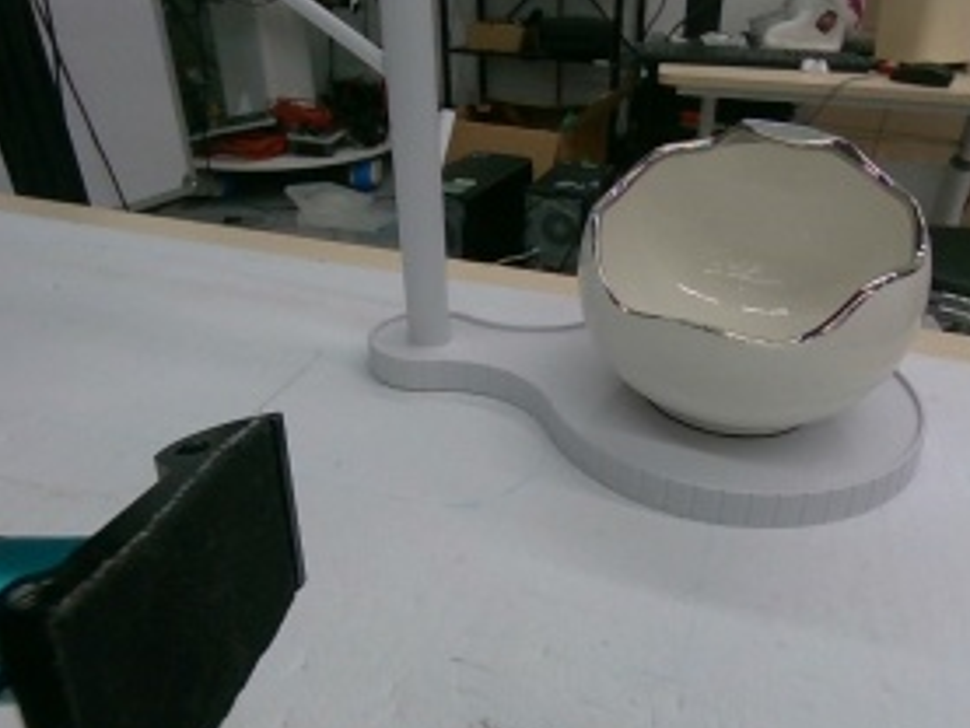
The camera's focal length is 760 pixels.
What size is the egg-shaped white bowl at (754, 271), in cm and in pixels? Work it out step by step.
Actual size ≈ 12.6 cm
Opposite edges: (591, 326), (924, 231)
Size in the image = √((924 − 591)² + (326 − 231)²) = 346 px
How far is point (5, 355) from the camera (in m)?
0.37
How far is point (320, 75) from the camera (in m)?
3.22
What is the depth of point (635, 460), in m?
0.29
